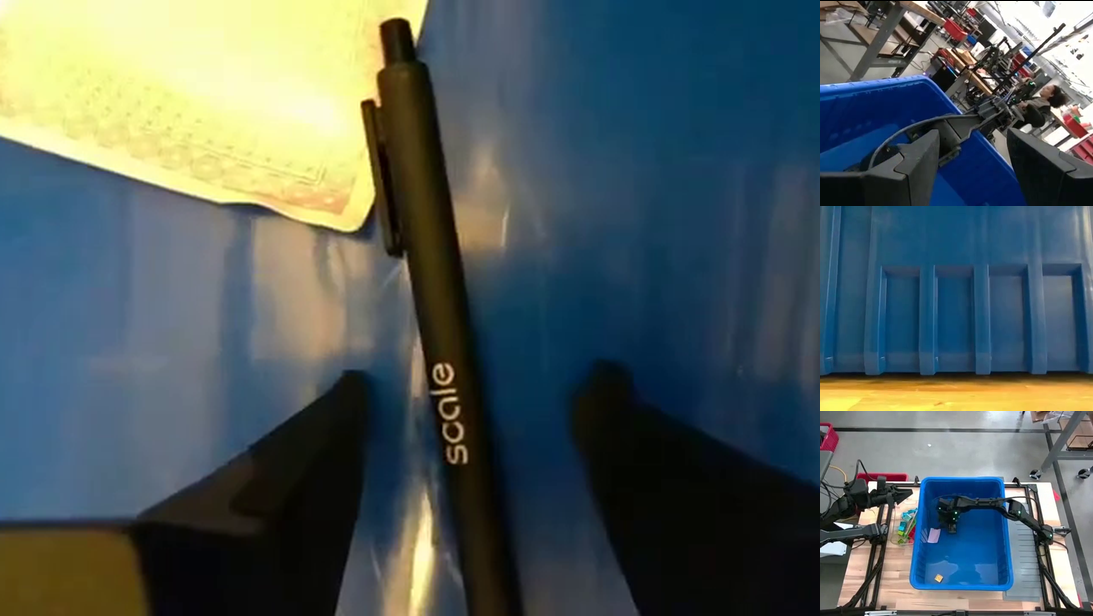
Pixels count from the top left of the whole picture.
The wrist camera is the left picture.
Q: lateral offset of the black pen @ 439,323 from the end effector's fingertips. Tell me briefly.

Maybe 8 millimeters to the left.

How far up or down in the gripper frame must the TCP shift to be aligned with the black pen @ 439,323? Tell me briefly.

About 16 millimeters up.

